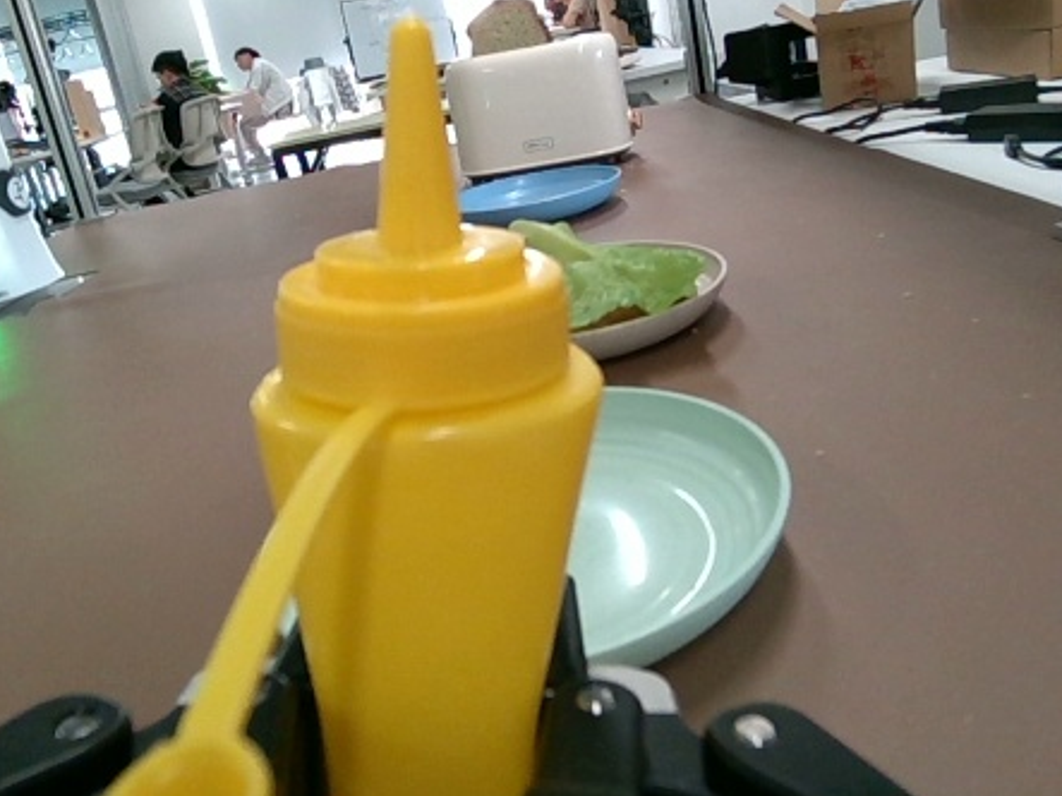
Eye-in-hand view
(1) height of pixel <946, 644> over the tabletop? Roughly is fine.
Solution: Approximately 0.00 meters
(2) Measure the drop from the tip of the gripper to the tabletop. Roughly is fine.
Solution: Approximately 0.10 meters
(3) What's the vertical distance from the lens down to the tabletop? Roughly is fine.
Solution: Approximately 0.20 meters
